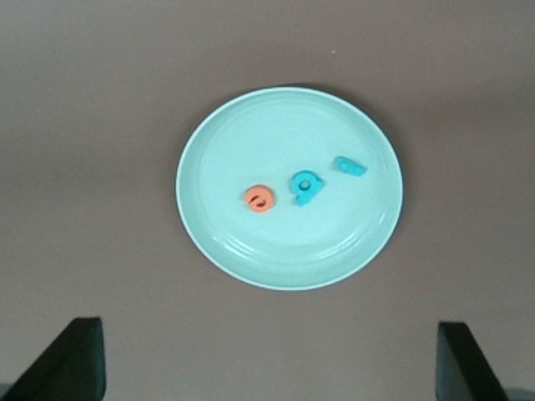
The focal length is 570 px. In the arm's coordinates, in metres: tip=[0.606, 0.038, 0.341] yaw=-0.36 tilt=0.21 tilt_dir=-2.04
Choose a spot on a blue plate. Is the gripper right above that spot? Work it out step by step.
Blue plate: at (278, 132)
Spot straight below the gripper: (306, 69)
Gap right in the image: about -0.025 m
Gap up in the image: about -0.056 m
Image right, in the arm's axes = (cos(yaw), sin(yaw)) = (cos(-0.36), sin(-0.36)) = (0.936, -0.352)
Image up, in the arm's axes = (-sin(yaw), cos(yaw)) = (0.352, 0.936)
Move = gap right * image right + gap up * image up = -0.025 * (0.936, -0.352) + (-0.056) * (0.352, 0.936) = (-0.043, -0.044) m
Target = tip + move = (0.606, 0.038) + (-0.043, -0.044) = (0.563, -0.006) m
Distance to move = sqrt((-0.043)^2 + (-0.044)^2) = 0.062 m
Lined up (within 0.02 m)? 0.062 >= 0.02, so no
